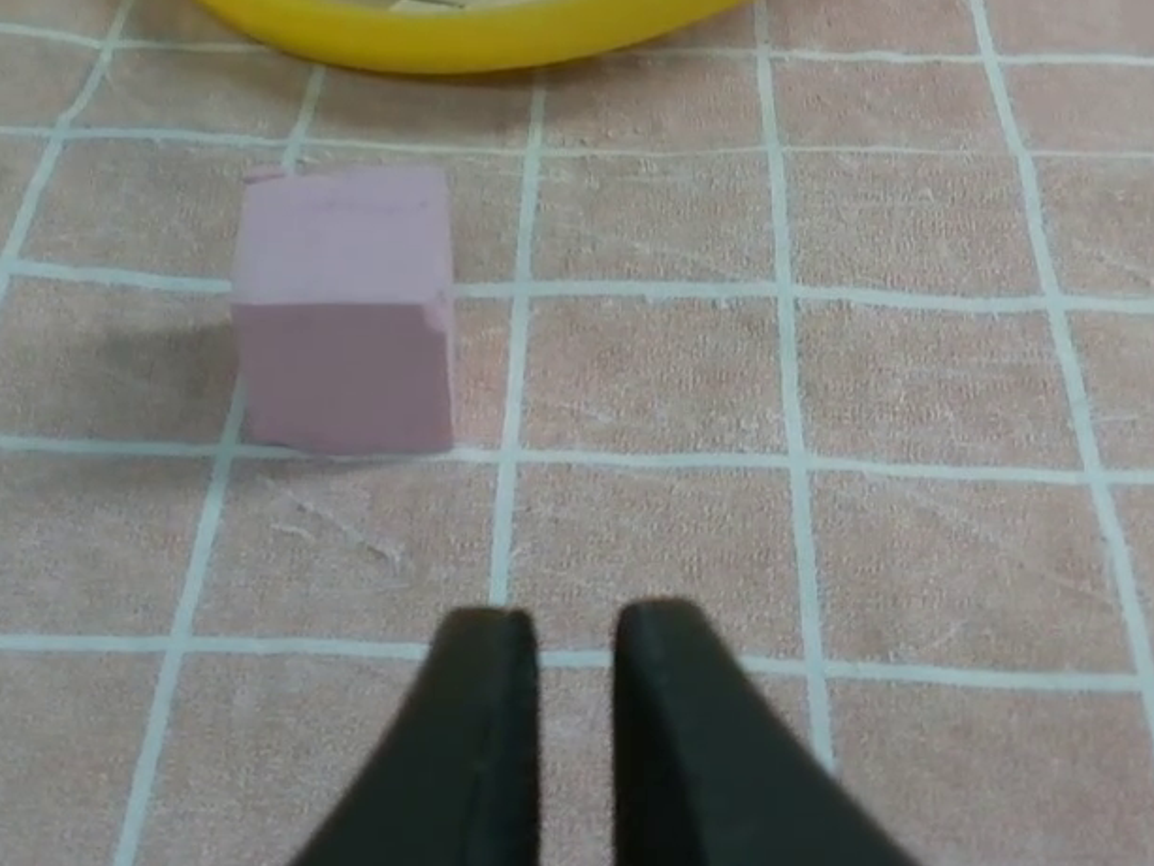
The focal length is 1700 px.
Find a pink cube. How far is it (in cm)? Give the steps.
Position in the image: (347, 307)
Opposite edges: (339, 170), (347, 454)
Apparent size = √((347 - 339)² + (454 - 170)²) = 284 px
Actual size ≈ 4.8 cm
Distance from the camera = focal length · actual size / apparent size = 1700 · 4.8 / 284 = 28.7 cm
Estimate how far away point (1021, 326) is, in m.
0.308
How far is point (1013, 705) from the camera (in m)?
0.251
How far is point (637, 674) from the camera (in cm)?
10.2
